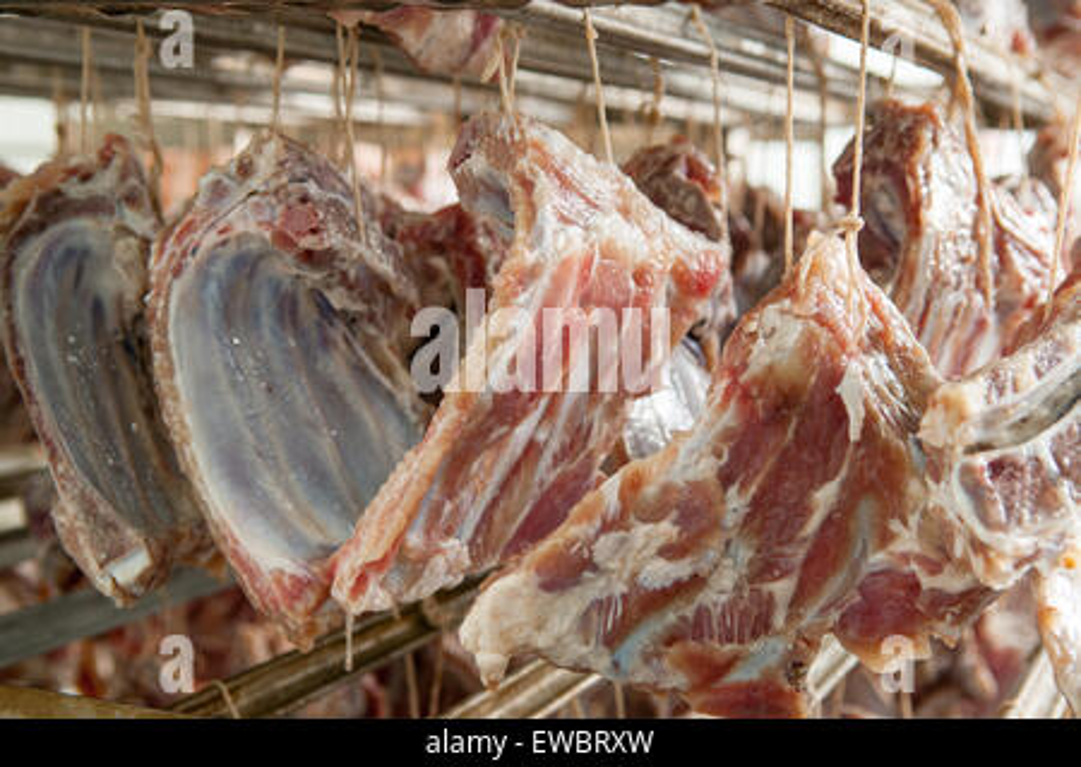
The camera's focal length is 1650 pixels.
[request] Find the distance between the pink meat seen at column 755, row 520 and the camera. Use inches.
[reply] 40.9 in
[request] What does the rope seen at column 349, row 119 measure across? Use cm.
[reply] 0.3 cm
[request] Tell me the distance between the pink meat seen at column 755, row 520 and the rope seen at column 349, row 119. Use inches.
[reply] 14.8 in
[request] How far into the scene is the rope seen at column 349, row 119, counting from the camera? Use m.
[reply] 1.096 m
